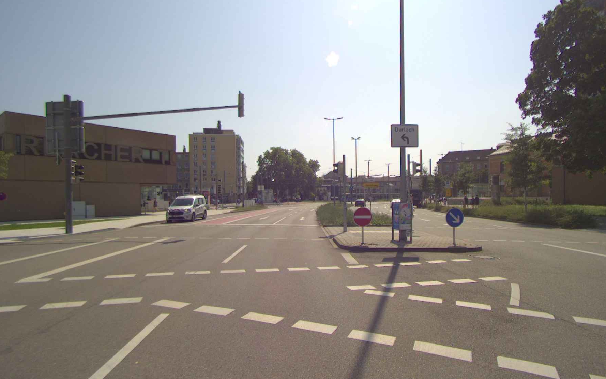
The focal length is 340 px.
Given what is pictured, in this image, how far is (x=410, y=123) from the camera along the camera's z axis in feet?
37.7

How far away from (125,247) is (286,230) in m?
6.92

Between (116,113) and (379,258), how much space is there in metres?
14.0

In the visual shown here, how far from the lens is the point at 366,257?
843 centimetres

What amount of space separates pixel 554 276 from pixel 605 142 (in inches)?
816

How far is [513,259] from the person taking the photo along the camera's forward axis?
8052 mm

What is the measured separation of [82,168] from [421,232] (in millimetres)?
26935

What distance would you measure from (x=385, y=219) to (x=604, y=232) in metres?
10.1

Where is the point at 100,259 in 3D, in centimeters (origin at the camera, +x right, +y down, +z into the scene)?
(-473, 157, 788)

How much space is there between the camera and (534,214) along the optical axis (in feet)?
71.5

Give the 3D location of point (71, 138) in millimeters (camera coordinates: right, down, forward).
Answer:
(-10943, -2315, 16067)

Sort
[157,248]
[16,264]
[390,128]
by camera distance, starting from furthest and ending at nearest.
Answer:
[390,128], [157,248], [16,264]

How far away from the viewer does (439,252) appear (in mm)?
9005

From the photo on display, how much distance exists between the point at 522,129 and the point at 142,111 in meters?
24.9

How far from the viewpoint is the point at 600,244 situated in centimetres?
1117

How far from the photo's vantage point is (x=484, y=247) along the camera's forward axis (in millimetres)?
10055

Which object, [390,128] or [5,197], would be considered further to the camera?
[5,197]

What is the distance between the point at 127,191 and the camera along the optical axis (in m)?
30.3

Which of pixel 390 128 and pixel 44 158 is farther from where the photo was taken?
pixel 44 158

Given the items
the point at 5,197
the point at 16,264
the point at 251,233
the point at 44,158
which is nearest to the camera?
the point at 16,264

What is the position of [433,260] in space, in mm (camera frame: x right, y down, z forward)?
(3160, 1646, 8036)

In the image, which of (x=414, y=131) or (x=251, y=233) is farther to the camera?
(x=251, y=233)

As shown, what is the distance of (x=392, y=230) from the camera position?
582 inches
